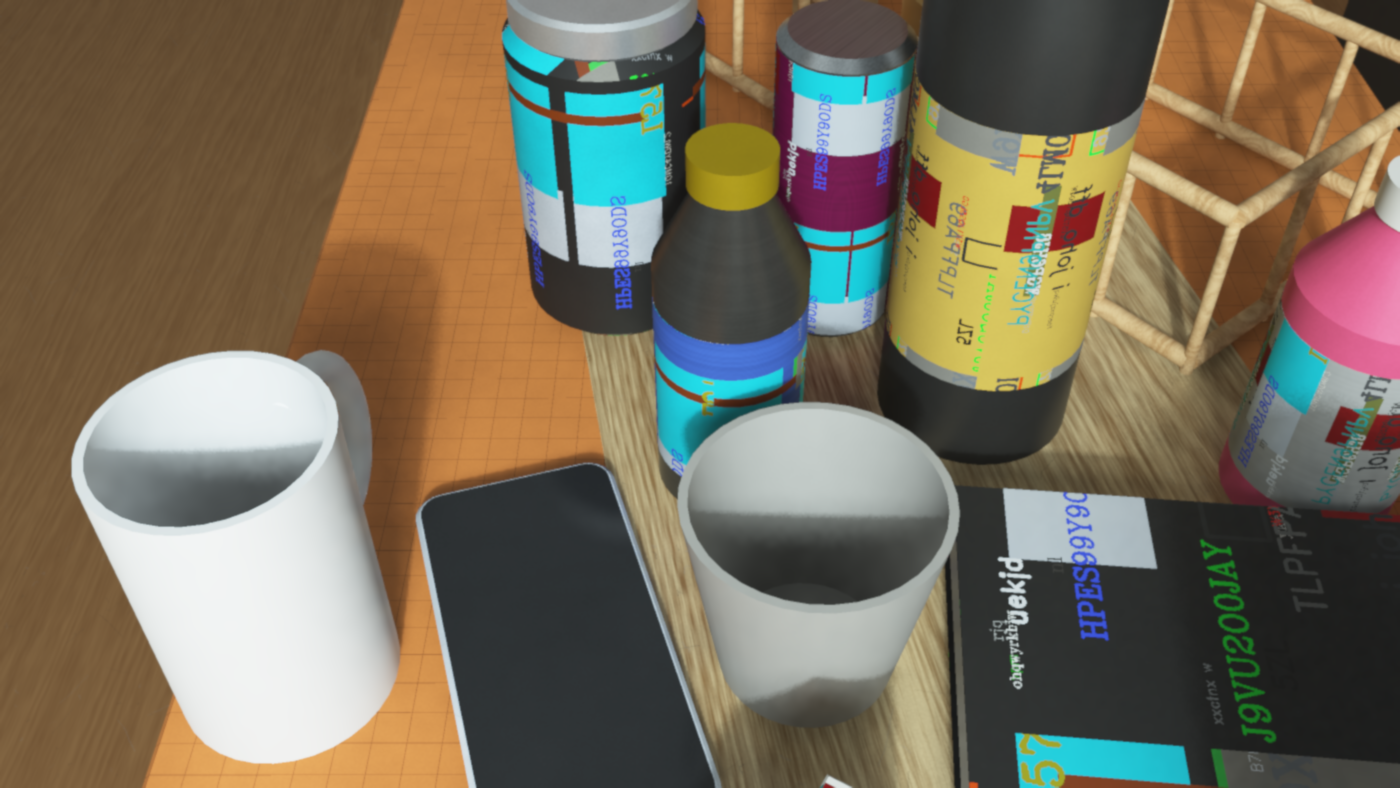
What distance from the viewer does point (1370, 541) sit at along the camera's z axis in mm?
459

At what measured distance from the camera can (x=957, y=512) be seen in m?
0.41

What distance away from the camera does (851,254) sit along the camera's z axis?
1.791 ft

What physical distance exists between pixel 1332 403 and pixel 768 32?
1.375 feet

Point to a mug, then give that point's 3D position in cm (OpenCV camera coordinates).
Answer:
(266, 579), at (-12.1, 5.2, 37.8)

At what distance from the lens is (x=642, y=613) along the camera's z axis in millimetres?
466

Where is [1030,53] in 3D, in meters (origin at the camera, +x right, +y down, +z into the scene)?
(0.099, -0.102, 0.405)

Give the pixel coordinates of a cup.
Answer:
[817,543]

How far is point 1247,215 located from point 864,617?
0.24 meters

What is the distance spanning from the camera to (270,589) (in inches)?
14.99

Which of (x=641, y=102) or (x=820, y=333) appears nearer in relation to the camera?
(x=641, y=102)

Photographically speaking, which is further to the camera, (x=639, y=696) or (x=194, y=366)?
(x=639, y=696)

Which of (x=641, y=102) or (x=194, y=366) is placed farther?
(x=641, y=102)

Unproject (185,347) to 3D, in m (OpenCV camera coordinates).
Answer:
(-0.620, -0.056, 1.630)

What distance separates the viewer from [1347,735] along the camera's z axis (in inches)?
15.94

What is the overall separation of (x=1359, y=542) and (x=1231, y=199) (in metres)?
0.24

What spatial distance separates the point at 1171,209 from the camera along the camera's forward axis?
2.127ft

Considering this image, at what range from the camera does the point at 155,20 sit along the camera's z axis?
221.0 cm

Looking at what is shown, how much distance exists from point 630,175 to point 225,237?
1408mm
